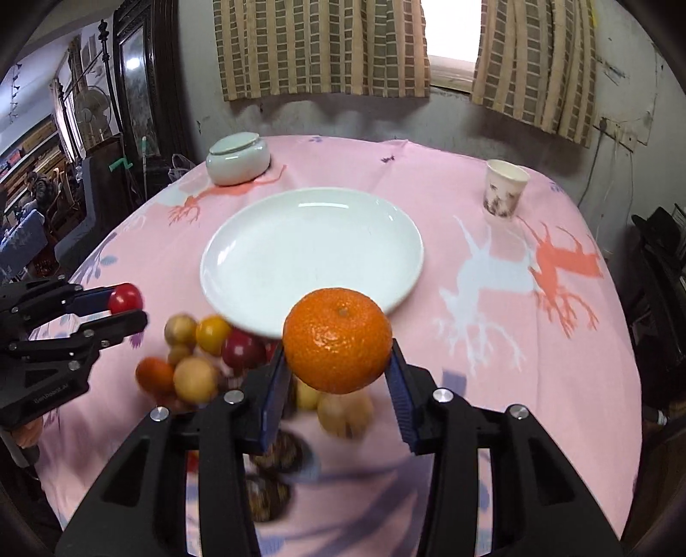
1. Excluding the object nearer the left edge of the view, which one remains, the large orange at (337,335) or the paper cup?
the paper cup
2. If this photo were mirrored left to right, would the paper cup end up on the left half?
yes
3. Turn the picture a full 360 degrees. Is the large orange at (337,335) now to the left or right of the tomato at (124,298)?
right
